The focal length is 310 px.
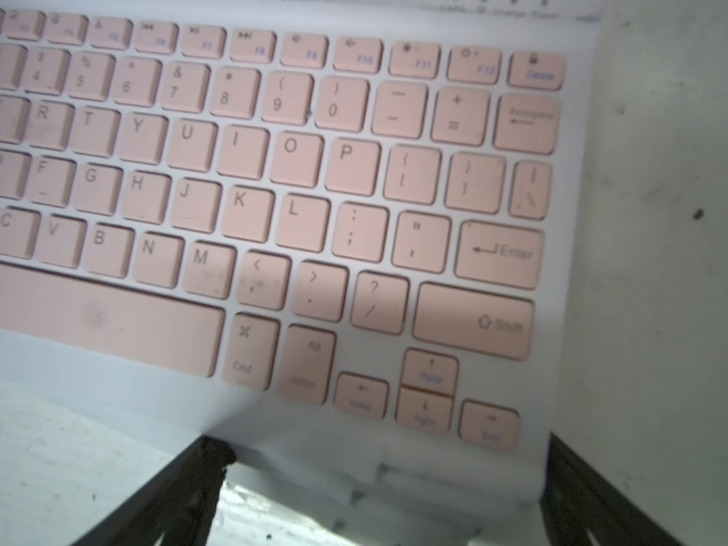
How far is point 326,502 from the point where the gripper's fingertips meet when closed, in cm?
2.9

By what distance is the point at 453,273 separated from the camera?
0.082 metres

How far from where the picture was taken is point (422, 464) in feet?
0.262

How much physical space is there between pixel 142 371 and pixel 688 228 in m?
0.176

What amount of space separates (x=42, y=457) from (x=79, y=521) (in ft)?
0.091

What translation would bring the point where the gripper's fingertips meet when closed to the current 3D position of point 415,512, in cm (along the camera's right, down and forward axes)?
(1.2, 2.0, 0.0)

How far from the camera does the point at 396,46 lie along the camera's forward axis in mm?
91

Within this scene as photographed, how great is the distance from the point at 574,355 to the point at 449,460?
5.4 centimetres

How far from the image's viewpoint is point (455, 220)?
84mm

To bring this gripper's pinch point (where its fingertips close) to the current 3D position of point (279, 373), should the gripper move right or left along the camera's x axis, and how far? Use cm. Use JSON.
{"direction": "left", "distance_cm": 2.8}

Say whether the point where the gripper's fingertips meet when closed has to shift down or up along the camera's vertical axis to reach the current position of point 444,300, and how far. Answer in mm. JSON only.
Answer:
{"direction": "up", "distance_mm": 43}

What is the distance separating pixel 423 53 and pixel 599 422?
0.121 meters

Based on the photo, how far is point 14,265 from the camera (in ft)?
0.338

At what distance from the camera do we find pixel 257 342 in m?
0.088

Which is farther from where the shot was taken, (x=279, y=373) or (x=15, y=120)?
(x=15, y=120)

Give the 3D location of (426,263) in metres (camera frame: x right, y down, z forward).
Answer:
(0.017, -0.003, 0.083)

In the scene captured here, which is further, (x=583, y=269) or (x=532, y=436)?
(x=583, y=269)

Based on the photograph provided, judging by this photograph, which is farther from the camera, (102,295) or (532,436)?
(102,295)

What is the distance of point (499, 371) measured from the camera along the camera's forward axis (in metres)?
0.079

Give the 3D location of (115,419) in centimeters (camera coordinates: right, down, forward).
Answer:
(-9.3, 5.1, 11.9)

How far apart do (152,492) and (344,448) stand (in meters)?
0.044

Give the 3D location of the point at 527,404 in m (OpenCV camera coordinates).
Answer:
(0.042, 0.031, 0.077)

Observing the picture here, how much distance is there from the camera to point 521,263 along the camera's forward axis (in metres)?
0.081

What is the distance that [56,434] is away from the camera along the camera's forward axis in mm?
126
